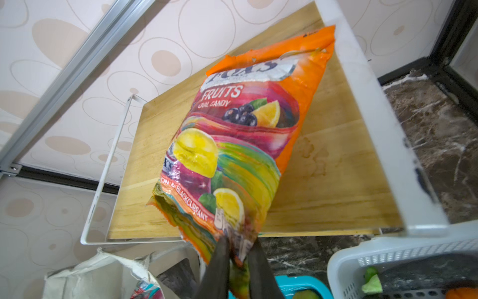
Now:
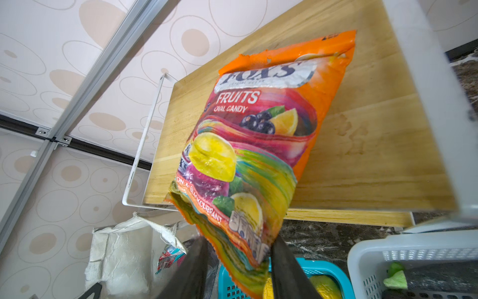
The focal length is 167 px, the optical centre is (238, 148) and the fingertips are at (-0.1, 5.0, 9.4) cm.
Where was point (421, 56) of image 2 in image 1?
[362, 89]
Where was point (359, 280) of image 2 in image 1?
[340, 290]
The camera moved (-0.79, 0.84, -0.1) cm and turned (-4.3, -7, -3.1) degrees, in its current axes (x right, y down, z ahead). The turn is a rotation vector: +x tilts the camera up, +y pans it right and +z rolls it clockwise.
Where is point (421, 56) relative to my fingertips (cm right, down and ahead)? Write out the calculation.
In image 1: (362, 89)
Lens distortion: small, but non-square pixels can throw off triangulation
Depth ≈ 7.7 cm
Right of the camera ≈ 8.5 cm
Down from the camera ≈ -4.0 cm
From the fingertips = (right, down, depth) - fingertips = (8.5, -4.0, 7.7) - (-0.1, 5.0, 9.4) = (8.6, -9.0, -1.7) cm
If I closed now, would that point be between the fingertips? no
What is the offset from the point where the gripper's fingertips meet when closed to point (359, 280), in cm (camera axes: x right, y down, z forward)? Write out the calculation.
In image 1: (340, 290)
Lens distortion: small
Without the rotation = (340, 290) rotated by (4.3, 7, 3.1) degrees = (355, 286)
Parallax in y = 286 - 280 = 6 px, too small to triangulate
Depth ≈ 24.5 cm
Right of the camera ≈ 17.8 cm
Down from the camera ≈ 18.2 cm
From the fingertips = (right, down, depth) - fingertips = (17.8, 18.2, 24.5) - (-0.1, 5.0, 9.4) = (17.9, 13.2, 15.1) cm
If I closed now, would that point be between the fingertips? no
